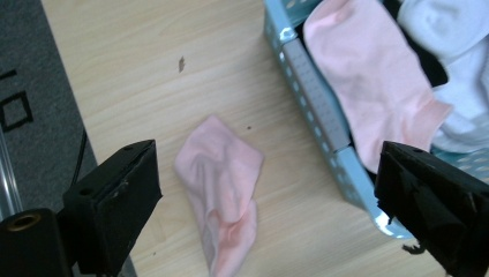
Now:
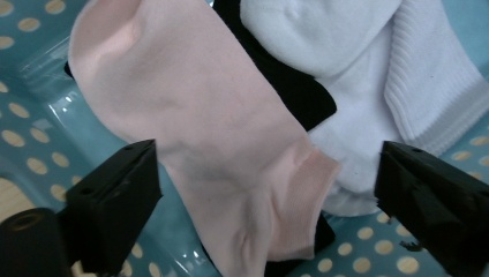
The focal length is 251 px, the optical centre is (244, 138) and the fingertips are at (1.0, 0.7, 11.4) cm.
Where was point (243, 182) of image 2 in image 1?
[389, 105]
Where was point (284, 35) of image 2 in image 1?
[424, 30]
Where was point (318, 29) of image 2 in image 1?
[446, 29]
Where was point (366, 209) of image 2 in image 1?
[464, 149]
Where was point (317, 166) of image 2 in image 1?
[435, 107]
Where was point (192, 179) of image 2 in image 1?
[355, 99]
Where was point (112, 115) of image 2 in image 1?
[320, 55]
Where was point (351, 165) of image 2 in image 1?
[455, 116]
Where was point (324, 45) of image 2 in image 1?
[448, 38]
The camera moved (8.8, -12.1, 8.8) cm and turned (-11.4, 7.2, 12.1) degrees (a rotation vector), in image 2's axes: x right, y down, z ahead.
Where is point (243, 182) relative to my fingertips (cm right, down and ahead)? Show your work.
In image 1: (389, 105)
Lens distortion: small
With the camera's turn undone = (389, 105) rotated by (11.4, -7.2, -12.1) degrees = (342, 29)
Disparity in y = 29 - 182 = -153 px
Pixels from centre = 29 - 138 = -109 px
Depth = (focal length * move down - pixels from centre * move ahead) / disparity = (251 * (-12.1) - (-109) * 8.8) / (-153) = (-3037.1 - (-959.2)) / (-153) = -2077.9 / (-153) = 13.6 cm
Right of the camera = (x - centre x) * depth / focal length = (243 - 244) * 13.6 / 251 = -0.1 cm
Down from the camera = (y - centre y) * depth / focal length = (182 - 138) * 13.6 / 251 = 2.4 cm
Offset = (right, down, depth) - fingertips = (-0.1, 2.4, 13.6) - (1.0, 0.7, 11.4) = (-1.1, 1.7, 2.2) cm
Between the fingers? no
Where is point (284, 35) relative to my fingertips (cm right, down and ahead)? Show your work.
In image 1: (424, 30)
Lens distortion: small
With the camera's turn undone = (424, 30) rotated by (11.4, -7.2, -12.1) degrees = (367, -60)
Disparity in y = -60 - 35 = -95 px
Pixels from centre = -60 - 138 = -198 px
Depth = (focal length * move down - pixels from centre * move ahead) / disparity = (251 * (-12.1) - (-198) * 8.8) / (-95) = (-3037.1 - (-1742.4)) / (-95) = -1294.7 / (-95) = 13.6 cm
Right of the camera = (x - centre x) * depth / focal length = (284 - 244) * 13.6 / 251 = 2.2 cm
Down from the camera = (y - centre y) * depth / focal length = (35 - 138) * 13.6 / 251 = -5.6 cm
Offset = (right, down, depth) - fingertips = (2.2, -5.6, 13.6) - (1.0, 0.7, 11.4) = (1.2, -6.3, 2.2) cm
Between the fingers? no
